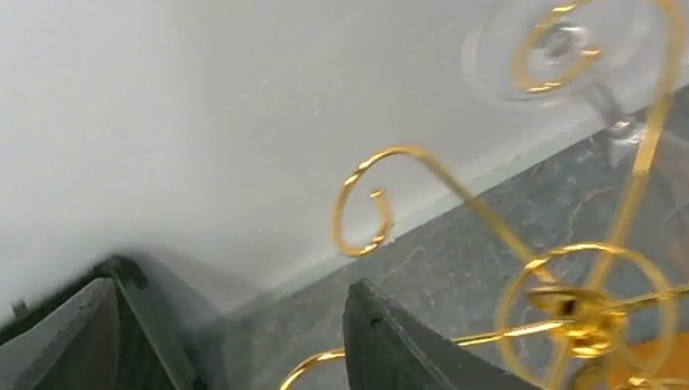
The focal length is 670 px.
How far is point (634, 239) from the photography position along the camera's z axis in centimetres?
58.0

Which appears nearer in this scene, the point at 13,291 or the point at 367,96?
the point at 367,96

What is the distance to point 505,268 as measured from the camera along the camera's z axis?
2.078 feet

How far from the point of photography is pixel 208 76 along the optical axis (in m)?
0.567

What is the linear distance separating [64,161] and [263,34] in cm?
23.6

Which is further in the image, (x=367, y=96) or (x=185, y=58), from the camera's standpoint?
(x=367, y=96)

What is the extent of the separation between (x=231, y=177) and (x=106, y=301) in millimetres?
545

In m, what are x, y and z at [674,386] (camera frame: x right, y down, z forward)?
(0.222, 0.132, 0.493)

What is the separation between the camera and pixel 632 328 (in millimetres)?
546

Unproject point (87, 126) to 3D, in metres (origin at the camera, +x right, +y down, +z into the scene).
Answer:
(-0.235, -0.064, 0.587)

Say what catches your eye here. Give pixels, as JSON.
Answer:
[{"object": "clear wine glass", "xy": [564, 44]}, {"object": "wine glass rack", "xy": [584, 305]}]

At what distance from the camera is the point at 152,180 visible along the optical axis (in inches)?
25.67

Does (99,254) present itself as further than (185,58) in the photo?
Yes

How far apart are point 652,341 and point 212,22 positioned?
405 mm

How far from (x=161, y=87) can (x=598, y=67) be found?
37.8 centimetres

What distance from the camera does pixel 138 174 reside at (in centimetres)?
64.2

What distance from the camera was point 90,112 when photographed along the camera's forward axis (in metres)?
0.575

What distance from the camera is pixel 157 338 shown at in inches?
27.14
